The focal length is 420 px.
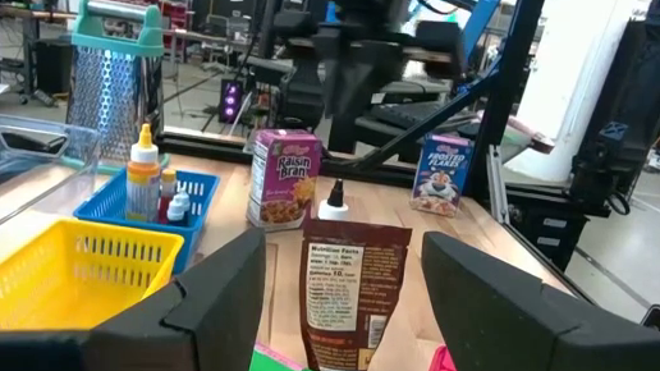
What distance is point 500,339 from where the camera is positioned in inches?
2.92

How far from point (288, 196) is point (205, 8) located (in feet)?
11.63

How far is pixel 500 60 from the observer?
2.385ft

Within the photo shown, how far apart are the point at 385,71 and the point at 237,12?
11.933 feet

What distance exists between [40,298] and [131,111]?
358 mm

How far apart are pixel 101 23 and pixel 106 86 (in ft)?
0.46

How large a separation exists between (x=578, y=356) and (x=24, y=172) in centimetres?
62.1

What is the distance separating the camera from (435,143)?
0.73 meters

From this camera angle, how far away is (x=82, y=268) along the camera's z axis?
0.35 m

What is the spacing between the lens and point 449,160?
73.8 centimetres

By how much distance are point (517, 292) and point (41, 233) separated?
0.36 m

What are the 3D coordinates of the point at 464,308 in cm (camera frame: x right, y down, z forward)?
(2.7, 2.5, 8.6)

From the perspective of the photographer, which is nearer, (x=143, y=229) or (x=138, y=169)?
(x=143, y=229)

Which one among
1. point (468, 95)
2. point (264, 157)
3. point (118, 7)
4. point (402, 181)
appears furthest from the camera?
point (402, 181)

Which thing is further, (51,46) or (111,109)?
(51,46)

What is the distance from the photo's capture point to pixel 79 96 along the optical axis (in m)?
0.58

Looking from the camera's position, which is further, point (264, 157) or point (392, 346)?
point (264, 157)

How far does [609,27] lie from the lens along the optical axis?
2766 millimetres

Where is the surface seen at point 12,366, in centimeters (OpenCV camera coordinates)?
(-2.8, 1.6, 3.5)

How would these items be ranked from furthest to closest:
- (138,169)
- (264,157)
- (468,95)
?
(468,95), (264,157), (138,169)

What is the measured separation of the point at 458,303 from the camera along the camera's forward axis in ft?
0.29

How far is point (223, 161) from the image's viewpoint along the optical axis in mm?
765

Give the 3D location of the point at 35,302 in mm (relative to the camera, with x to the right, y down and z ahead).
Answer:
(-231, 92, 312)
